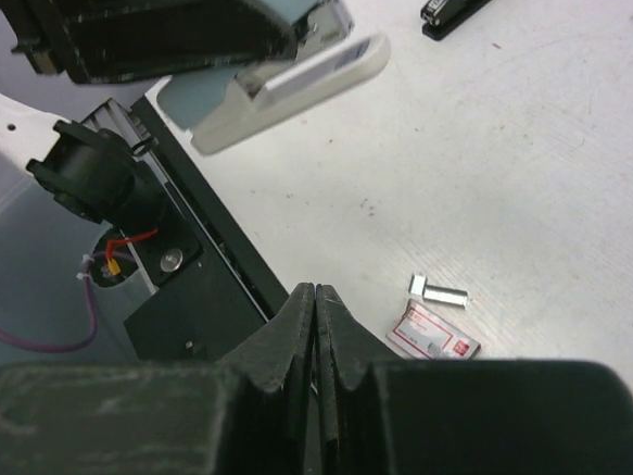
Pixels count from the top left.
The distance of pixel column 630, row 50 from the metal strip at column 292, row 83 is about 0.397 metres.
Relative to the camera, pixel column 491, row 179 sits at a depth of 0.395 metres.
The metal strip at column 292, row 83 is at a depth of 0.178 metres.
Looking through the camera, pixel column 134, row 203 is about 0.484 metres away.
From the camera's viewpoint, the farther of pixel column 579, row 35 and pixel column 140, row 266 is pixel column 140, row 266.
